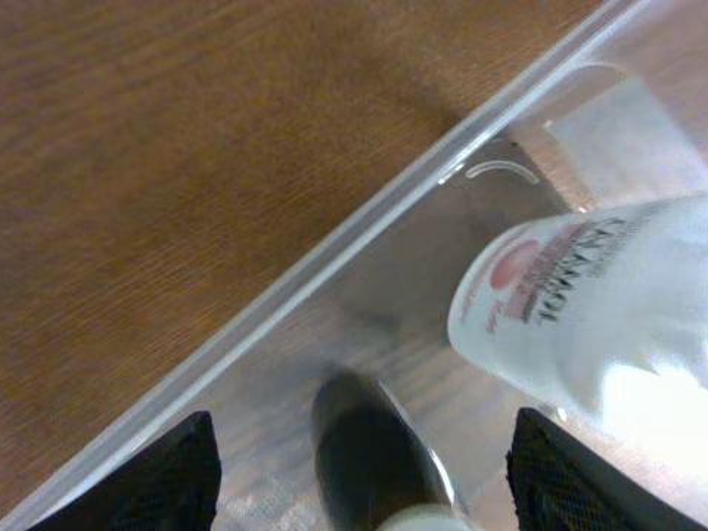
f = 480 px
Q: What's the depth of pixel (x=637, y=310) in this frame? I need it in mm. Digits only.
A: 91
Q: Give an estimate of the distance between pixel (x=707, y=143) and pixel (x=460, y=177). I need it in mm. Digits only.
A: 119
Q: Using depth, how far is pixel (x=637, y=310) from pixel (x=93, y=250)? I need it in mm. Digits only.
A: 182
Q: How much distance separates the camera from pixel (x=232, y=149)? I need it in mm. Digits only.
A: 191
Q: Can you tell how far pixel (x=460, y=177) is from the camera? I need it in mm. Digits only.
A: 201
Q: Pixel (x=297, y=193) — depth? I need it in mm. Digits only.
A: 194
